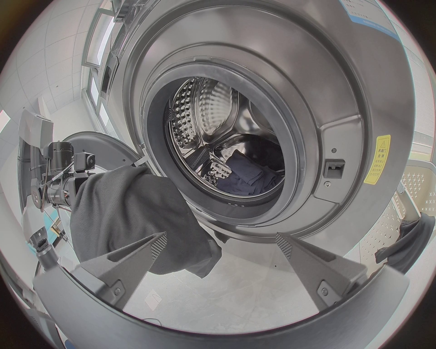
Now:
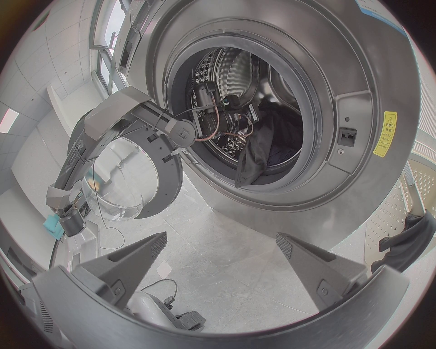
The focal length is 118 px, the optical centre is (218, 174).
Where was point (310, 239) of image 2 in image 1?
hidden
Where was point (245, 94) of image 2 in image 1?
[226, 121]
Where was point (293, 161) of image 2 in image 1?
[276, 191]
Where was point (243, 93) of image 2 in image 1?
[224, 121]
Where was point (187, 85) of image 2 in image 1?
[165, 115]
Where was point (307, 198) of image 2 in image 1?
[294, 229]
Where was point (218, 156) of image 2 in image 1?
[200, 187]
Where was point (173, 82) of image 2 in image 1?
[149, 113]
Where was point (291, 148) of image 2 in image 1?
[274, 175]
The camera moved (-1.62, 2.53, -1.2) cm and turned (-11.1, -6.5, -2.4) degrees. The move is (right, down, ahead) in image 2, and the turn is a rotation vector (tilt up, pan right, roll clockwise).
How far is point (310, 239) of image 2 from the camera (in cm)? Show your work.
Match in image 1: hidden, so can't triangulate
Depth ≈ 27.0 cm
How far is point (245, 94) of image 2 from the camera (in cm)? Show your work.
Match in image 1: (226, 121)
Lens distortion: too large to triangulate
Depth ≈ 38.8 cm
